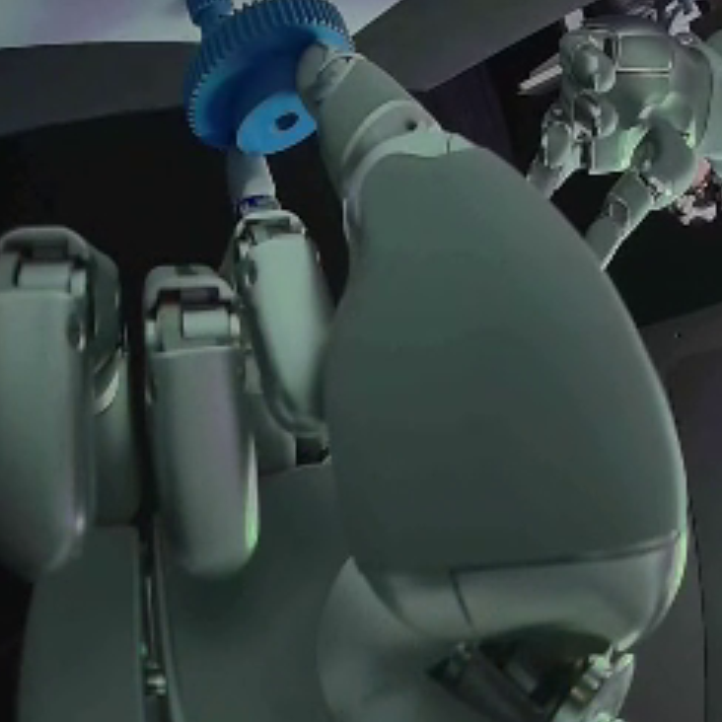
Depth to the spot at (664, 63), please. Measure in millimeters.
170 mm
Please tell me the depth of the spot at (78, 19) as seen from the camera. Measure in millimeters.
114 mm
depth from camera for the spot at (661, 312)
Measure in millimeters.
2556 mm
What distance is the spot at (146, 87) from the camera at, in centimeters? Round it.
21 cm
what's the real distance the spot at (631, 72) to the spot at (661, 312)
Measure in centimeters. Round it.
318 cm
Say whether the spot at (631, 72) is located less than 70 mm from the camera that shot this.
No
